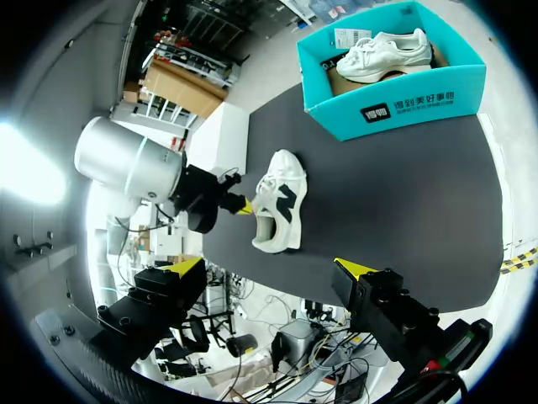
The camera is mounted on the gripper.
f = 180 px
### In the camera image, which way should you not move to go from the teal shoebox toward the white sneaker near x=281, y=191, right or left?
Right.

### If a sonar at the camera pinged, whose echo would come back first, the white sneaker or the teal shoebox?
The teal shoebox.

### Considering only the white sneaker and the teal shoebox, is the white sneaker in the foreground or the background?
The background.

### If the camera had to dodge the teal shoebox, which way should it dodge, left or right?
Left.

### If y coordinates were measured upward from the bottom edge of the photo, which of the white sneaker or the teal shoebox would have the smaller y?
The white sneaker.

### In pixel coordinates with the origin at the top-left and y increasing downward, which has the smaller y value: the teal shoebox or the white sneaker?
The teal shoebox.

